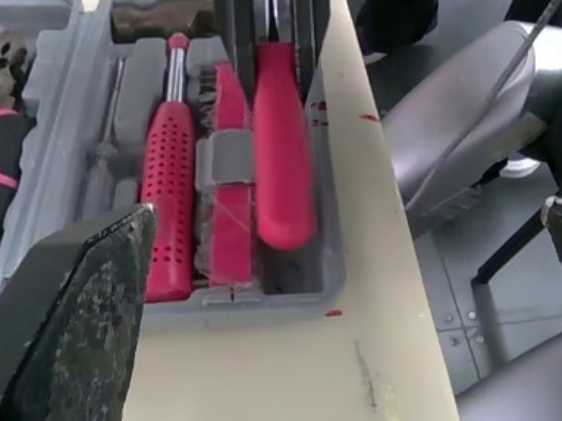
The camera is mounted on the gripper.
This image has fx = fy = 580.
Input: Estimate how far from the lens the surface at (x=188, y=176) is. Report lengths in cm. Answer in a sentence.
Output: The distance from the camera to the surface at (x=188, y=176) is 23.8cm.
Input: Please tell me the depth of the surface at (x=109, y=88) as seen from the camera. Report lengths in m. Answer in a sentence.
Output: Looking through the camera, the surface at (x=109, y=88) is about 0.269m away.
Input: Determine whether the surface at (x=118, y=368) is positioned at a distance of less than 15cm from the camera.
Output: yep
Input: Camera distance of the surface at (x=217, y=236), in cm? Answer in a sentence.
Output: From the lens, the surface at (x=217, y=236) is about 22.1cm away.
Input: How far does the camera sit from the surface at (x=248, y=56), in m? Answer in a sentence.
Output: In camera coordinates, the surface at (x=248, y=56) has a depth of 0.224m.
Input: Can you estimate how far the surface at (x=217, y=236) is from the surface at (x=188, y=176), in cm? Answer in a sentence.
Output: The straight-line distance between the surface at (x=188, y=176) and the surface at (x=217, y=236) is 3.3cm.
